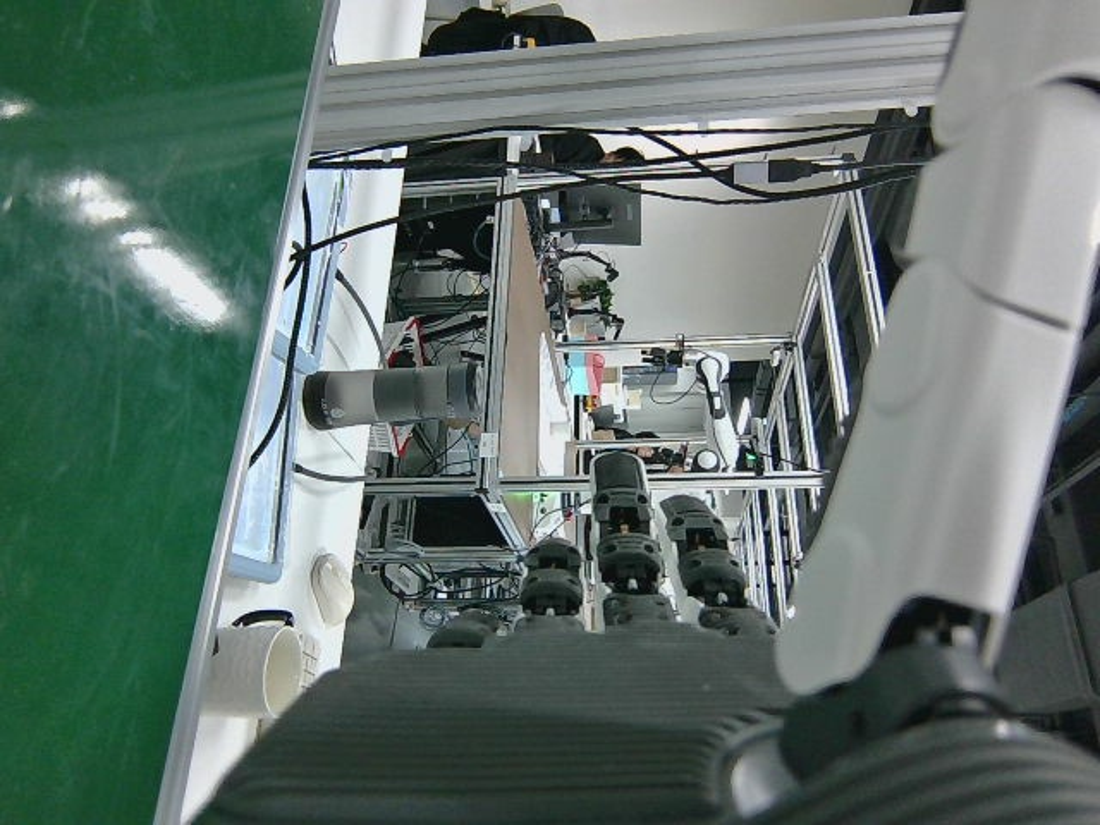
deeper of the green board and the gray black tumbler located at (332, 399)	The gray black tumbler
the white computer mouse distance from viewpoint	105 cm
